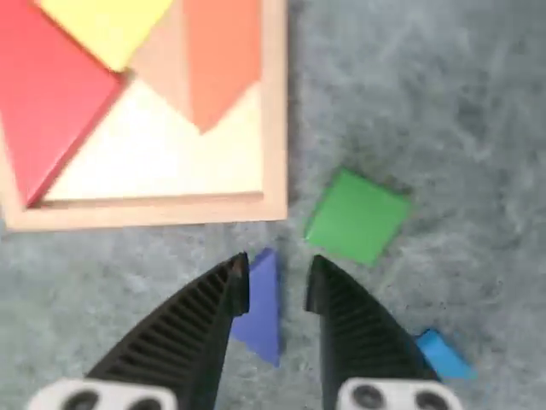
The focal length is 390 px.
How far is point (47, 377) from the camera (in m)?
0.209
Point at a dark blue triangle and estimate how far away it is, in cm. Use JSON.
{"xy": [260, 298], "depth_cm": 18.1}
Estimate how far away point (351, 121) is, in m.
0.161
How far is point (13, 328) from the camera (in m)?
0.198
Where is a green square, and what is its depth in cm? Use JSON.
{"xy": [356, 214], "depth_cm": 16.5}
